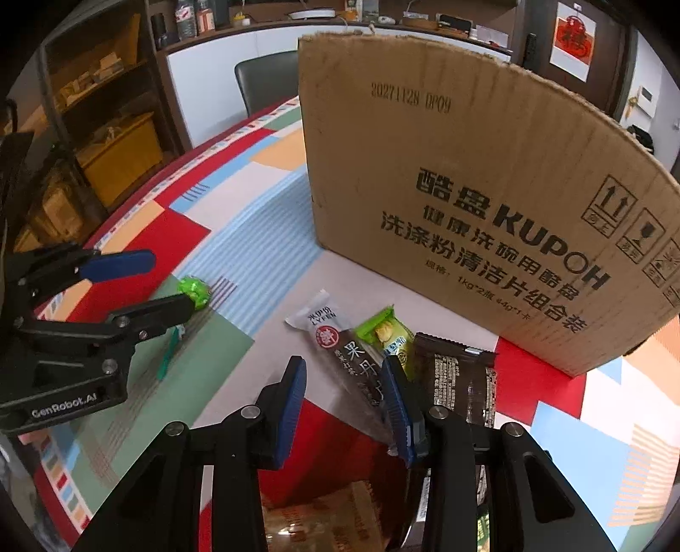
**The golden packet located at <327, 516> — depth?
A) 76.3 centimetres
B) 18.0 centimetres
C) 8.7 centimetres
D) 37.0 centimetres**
C

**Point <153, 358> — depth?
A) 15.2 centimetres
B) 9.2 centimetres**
A

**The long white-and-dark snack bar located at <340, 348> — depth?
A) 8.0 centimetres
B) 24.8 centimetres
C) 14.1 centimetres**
C

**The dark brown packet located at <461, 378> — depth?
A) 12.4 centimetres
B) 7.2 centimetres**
A

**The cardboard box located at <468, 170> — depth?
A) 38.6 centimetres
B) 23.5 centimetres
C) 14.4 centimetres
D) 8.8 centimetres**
D

